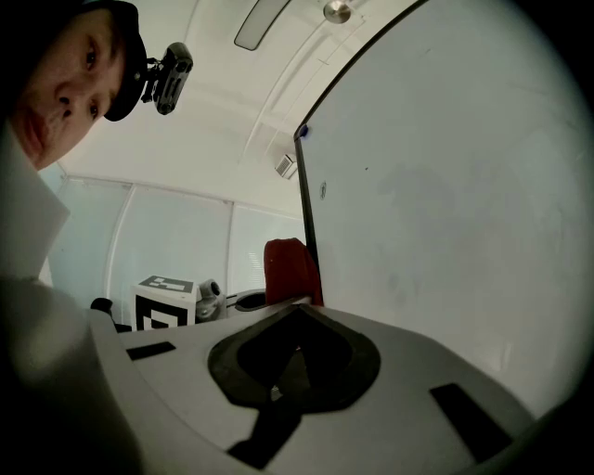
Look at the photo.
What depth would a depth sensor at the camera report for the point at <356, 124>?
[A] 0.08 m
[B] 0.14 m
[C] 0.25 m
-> [B] 0.14 m
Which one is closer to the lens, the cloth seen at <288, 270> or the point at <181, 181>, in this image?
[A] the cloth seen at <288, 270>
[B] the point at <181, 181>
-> [A] the cloth seen at <288, 270>
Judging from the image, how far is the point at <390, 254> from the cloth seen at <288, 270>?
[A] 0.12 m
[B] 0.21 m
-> [A] 0.12 m
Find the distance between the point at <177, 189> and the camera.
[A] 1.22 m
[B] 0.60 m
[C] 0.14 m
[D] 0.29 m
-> [A] 1.22 m
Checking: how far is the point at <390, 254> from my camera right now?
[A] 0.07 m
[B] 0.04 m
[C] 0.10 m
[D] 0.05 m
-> [C] 0.10 m
